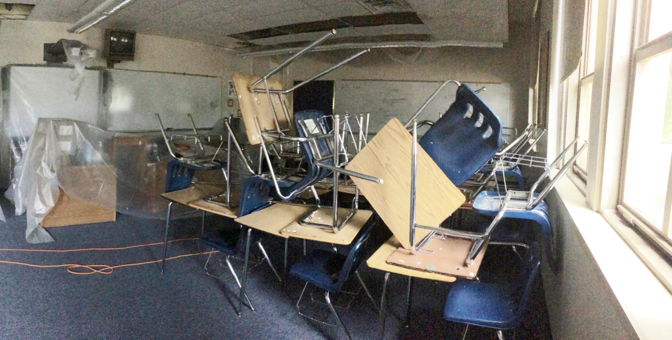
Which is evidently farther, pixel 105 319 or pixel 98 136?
pixel 98 136

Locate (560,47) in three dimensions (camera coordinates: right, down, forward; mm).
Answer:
(1870, -1025, 3244)

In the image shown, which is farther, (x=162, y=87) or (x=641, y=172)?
(x=162, y=87)

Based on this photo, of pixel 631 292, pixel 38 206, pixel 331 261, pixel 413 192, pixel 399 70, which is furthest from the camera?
pixel 399 70

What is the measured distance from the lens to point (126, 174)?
4.20 metres

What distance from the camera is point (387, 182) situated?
1.69m

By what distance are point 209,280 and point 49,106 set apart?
368 centimetres

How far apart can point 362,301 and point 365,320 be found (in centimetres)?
24

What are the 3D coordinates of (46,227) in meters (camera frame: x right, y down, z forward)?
(-2.98, 0.59, 4.02)

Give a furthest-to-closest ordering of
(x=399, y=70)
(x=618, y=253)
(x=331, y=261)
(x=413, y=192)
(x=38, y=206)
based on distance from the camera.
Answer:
1. (x=399, y=70)
2. (x=38, y=206)
3. (x=331, y=261)
4. (x=413, y=192)
5. (x=618, y=253)

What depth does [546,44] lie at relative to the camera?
3.74 meters

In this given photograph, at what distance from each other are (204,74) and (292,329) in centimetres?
520

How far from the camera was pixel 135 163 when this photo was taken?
4.30 meters

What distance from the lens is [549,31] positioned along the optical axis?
11.6 ft

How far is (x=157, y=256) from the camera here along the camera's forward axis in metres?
3.38

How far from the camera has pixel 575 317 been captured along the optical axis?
1458mm

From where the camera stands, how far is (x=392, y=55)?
20.7ft

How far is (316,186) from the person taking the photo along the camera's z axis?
323 cm

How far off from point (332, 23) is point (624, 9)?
143 inches

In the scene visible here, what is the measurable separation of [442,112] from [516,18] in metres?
1.54

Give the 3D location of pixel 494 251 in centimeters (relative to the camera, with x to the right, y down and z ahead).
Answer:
(146, 76, 359)

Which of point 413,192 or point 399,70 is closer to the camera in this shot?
point 413,192

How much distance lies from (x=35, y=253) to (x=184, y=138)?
192 cm
